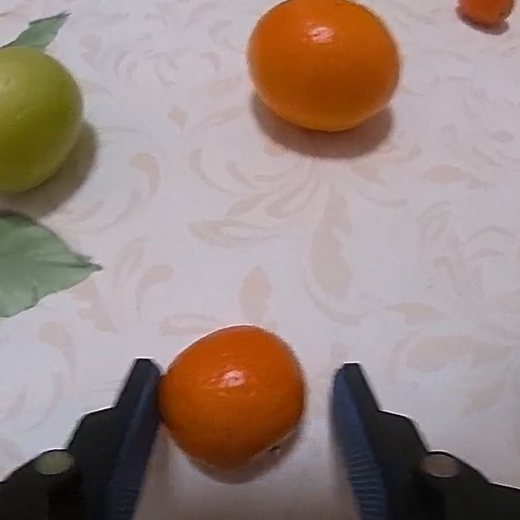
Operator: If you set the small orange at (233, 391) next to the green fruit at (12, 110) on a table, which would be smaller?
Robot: small orange
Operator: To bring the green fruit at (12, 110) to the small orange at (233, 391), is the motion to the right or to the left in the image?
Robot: right
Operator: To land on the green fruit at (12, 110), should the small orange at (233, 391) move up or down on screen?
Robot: up
